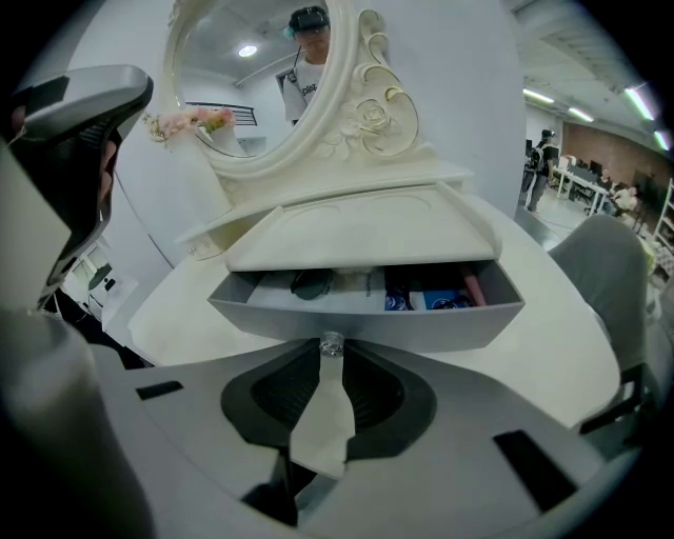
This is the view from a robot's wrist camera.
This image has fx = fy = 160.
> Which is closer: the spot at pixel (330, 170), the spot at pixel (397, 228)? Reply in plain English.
The spot at pixel (397, 228) sits closer.
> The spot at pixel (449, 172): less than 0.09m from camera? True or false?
false
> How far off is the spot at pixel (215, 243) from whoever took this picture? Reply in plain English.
That's 0.366m.
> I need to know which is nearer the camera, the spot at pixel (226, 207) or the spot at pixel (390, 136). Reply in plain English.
That would be the spot at pixel (390, 136).
